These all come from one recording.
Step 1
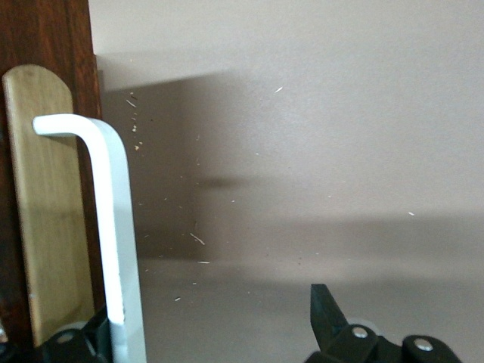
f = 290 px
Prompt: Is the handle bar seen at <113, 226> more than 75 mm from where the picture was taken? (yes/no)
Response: Yes.

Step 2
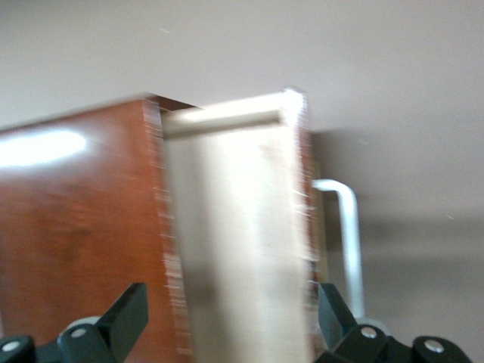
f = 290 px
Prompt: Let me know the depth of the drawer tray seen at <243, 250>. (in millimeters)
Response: 315

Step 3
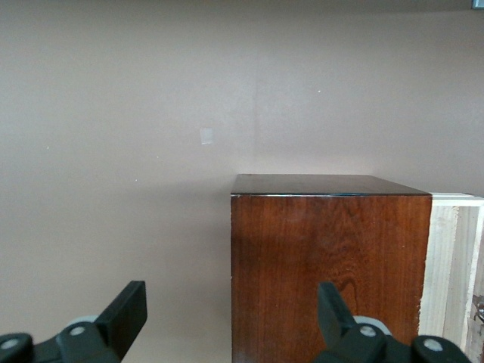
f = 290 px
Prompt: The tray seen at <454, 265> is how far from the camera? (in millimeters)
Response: 480

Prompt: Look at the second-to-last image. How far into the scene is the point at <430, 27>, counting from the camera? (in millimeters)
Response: 352

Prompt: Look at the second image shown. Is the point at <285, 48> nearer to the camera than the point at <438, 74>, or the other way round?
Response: point at <438, 74>

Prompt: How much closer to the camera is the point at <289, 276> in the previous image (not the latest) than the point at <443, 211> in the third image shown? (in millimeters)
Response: 158

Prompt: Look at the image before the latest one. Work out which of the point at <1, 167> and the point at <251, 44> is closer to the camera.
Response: point at <1, 167>

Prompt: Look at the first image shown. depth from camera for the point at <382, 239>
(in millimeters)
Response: 232

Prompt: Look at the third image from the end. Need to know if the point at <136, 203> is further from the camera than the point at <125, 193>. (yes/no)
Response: Yes.

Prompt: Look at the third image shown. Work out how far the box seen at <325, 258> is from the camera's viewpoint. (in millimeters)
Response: 384

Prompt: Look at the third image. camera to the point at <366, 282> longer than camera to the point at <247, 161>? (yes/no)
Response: No.

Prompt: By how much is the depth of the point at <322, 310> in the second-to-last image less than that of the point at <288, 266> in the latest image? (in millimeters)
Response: 248

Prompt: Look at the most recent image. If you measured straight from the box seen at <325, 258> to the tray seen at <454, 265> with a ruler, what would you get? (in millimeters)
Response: 261

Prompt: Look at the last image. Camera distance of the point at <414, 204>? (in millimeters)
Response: 373

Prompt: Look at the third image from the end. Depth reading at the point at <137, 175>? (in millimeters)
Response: 283

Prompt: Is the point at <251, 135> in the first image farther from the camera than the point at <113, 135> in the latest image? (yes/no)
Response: No.

